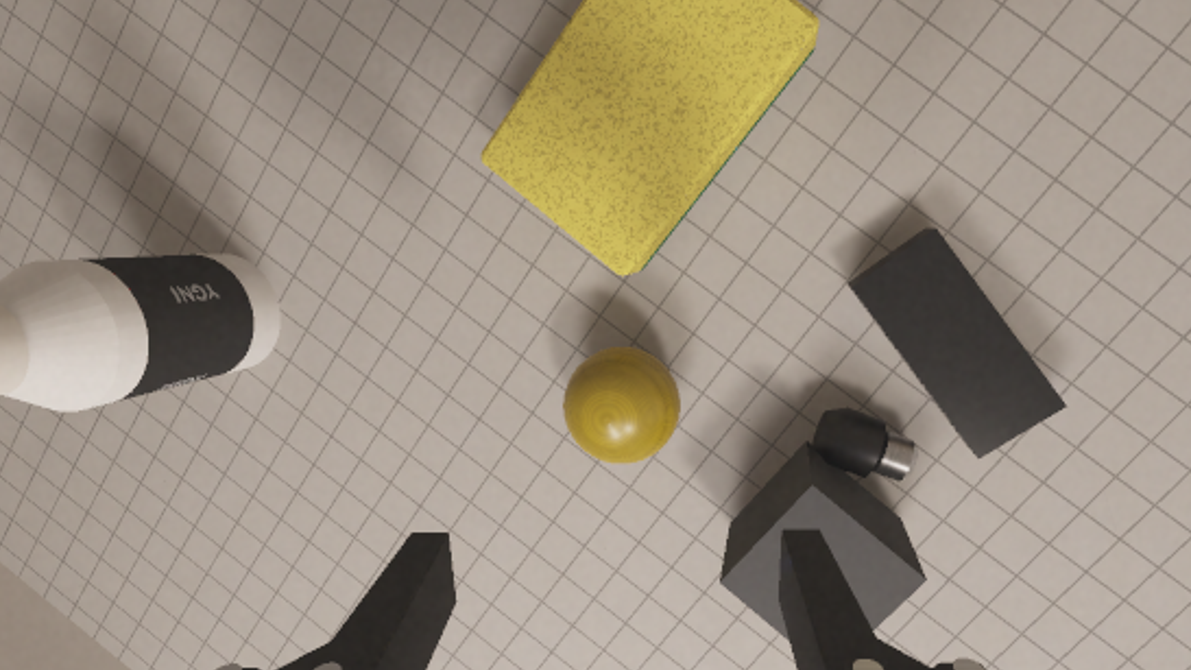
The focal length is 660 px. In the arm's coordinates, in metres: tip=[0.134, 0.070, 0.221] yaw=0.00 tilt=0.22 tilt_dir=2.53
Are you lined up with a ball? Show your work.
Ball: at (622, 404)
Spot straight below the gripper: (690, 416)
Offset right in the picture ≈ -0.017 m
Offset up in the picture ≈ 0.015 m
Picture right, in the arm's axes = (cos(yaw), sin(yaw)) = (cos(0.00), sin(0.00)) = (1.000, 0.000)
Picture up, in the arm's axes = (-sin(yaw), cos(yaw)) = (0.000, 1.000)
Move = offset right · picture right + offset up · picture up = -0.017 · (1.000, 0.000) + 0.015 · (0.000, 1.000) = (-0.017, 0.015) m
Goal = tip + move = (0.134, 0.070) + (-0.017, 0.015) = (0.117, 0.085) m
Length of the move = √((-0.017)² + 0.015²) = 0.023 m
Lined up (within 0.02 m)? 0.023 ≥ 0.02, so no
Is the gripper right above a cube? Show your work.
Cube: at (845, 527)
Spot straight below the gripper: (690, 416)
Offset right in the picture ≈ 0.056 m
Offset up in the picture ≈ -0.021 m
Picture right, in the arm's axes = (cos(yaw), sin(yaw)) = (cos(0.00), sin(0.00)) = (1.000, 0.000)
Picture up, in the arm's axes = (-sin(yaw), cos(yaw)) = (0.000, 1.000)
Move = offset right · picture right + offset up · picture up = 0.056 · (1.000, 0.000) + (-0.021) · (0.000, 1.000) = (0.056, -0.021) m
Goal = tip + move = (0.134, 0.070) + (0.056, -0.021) = (0.190, 0.049) m
Length of the move = √(0.056² + (-0.021)²) = 0.060 m
Lined up (within 0.02 m)? 0.060 ≥ 0.02, so no
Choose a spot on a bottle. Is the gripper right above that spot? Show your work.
Bottle: at (114, 328)
Spot straight below the gripper: (690, 416)
Offset right in the picture ≈ -0.179 m
Offset up in the picture ≈ 0.042 m
Picture right, in the arm's axes = (cos(yaw), sin(yaw)) = (cos(0.00), sin(0.00)) = (1.000, 0.000)
Picture up, in the arm's axes = (-sin(yaw), cos(yaw)) = (0.000, 1.000)
Move = offset right · picture right + offset up · picture up = -0.179 · (1.000, 0.000) + 0.042 · (0.000, 1.000) = (-0.179, 0.042) m
Goal = tip + move = (0.134, 0.070) + (-0.179, 0.042) = (-0.045, 0.112) m
Length of the move = √((-0.179)² + 0.042²) = 0.184 m
Lined up (within 0.02 m)? 0.184 ≥ 0.02, so no
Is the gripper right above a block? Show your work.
Block: at (956, 343)
Spot straight below the gripper: (690, 416)
Offset right in the picture ≈ 0.093 m
Offset up in the picture ≈ 0.034 m
Picture right, in the arm's axes = (cos(yaw), sin(yaw)) = (cos(0.00), sin(0.00)) = (1.000, 0.000)
Picture up, in the arm's axes = (-sin(yaw), cos(yaw)) = (0.000, 1.000)
Move = offset right · picture right + offset up · picture up = 0.093 · (1.000, 0.000) + 0.034 · (0.000, 1.000) = (0.093, 0.034) m
Goal = tip + move = (0.134, 0.070) + (0.093, 0.034) = (0.227, 0.104) m
Length of the move = √(0.093² + 0.034²) = 0.099 m
Lined up (within 0.02 m)? 0.099 ≥ 0.02, so no
